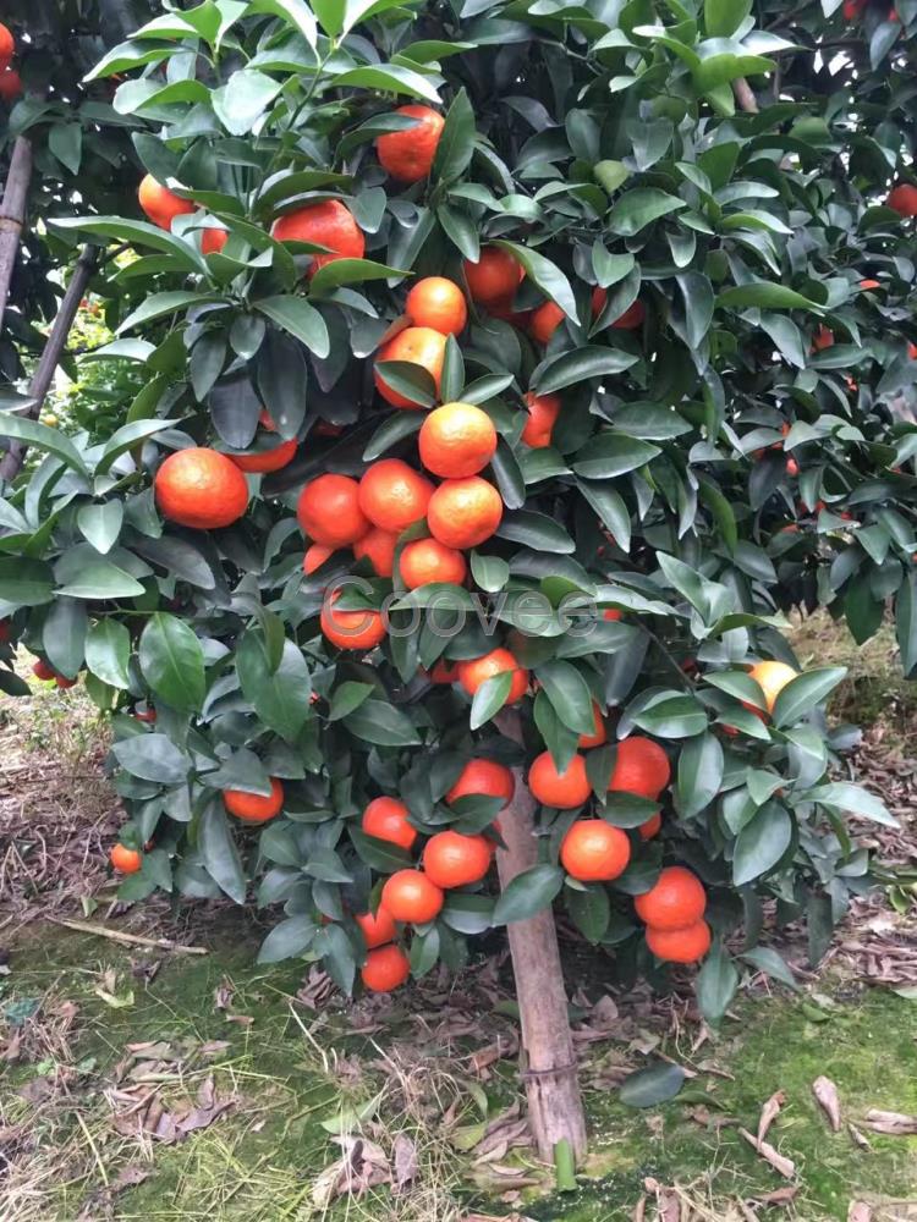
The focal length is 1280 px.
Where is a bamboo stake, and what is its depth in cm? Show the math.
Location: (539, 989)
Edge pixels: (506, 710), (569, 1161)
Size in pixels = sqrt((569 - 506)^2 + (1161 - 710)^2) = 455 px
Actual size ≈ 43.0 cm
Distance = focal length * actual size / size in pixels = 1280 * 43.0 / 455 = 121.0 cm
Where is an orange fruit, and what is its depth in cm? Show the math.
Location: (201, 489)
Edge pixels: (155, 477), (247, 502)
Size in pixels = sqrt((247 - 155)^2 + (502 - 477)^2) = 95 px
Actual size ≈ 6.6 cm
Distance = focal length * actual size / size in pixels = 1280 * 6.6 / 95 = 88.9 cm
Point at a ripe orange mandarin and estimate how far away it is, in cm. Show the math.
Location: (323, 231)
Edge pixels: (274, 221), (364, 242)
Size in pixels = sqrt((364 - 274)^2 + (242 - 221)^2) = 92 px
Actual size ≈ 6.2 cm
Distance = focal length * actual size / size in pixels = 1280 * 6.2 / 92 = 86.3 cm
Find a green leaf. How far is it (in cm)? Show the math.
Location: (578, 368)
Edge pixels: (532, 380), (633, 356)
Size in pixels = sqrt((633 - 532)^2 + (380 - 356)^2) = 104 px
Actual size ≈ 7.4 cm
Distance = focal length * actual size / size in pixels = 1280 * 7.4 / 104 = 91.1 cm
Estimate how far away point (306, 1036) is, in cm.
138.5
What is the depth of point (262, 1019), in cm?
143.3
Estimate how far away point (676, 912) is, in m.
1.01
